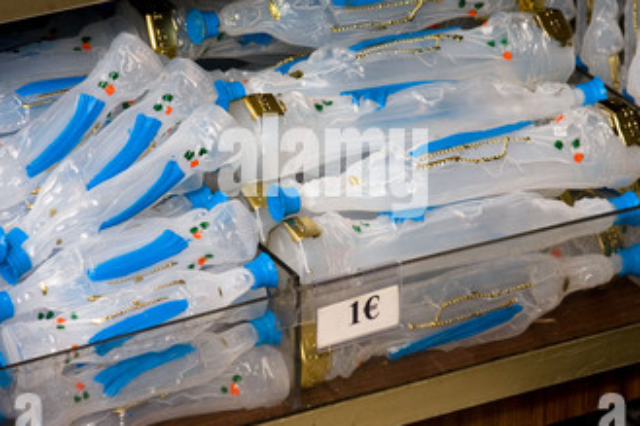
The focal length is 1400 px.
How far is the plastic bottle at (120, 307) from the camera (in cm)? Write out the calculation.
Endpoints: (0, 347), (276, 267)
Physical size ≈ 41.5 cm
Apparent size = √((276 − 0)² + (347 − 267)²) = 287 px
Depth = focal length × physical size / apparent size = 1400 × 41.5 / 287 = 202.4 cm
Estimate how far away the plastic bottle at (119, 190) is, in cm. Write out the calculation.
Endpoints: (0, 269), (234, 121)
Physical size ≈ 41.6 cm
Apparent size = √((234 − 0)² + (269 − 121)²) = 277 px
Depth = focal length × physical size / apparent size = 1400 × 41.6 / 277 = 210.3 cm
